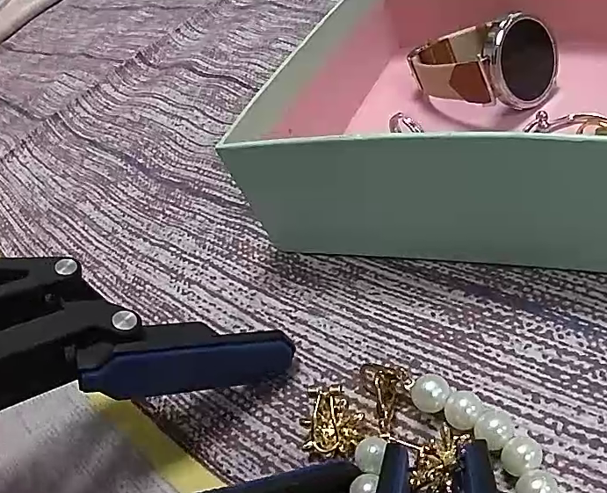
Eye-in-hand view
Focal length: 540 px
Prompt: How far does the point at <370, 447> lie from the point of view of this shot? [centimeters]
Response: about 12.0 cm

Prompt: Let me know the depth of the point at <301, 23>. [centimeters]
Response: about 33.5 cm

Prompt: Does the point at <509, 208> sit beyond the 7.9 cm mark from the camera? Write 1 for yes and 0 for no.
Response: 1

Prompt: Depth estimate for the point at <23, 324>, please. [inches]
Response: about 4.9 in

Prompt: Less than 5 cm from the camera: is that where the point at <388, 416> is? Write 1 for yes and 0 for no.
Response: 0

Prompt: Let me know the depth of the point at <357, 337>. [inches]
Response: about 6.1 in

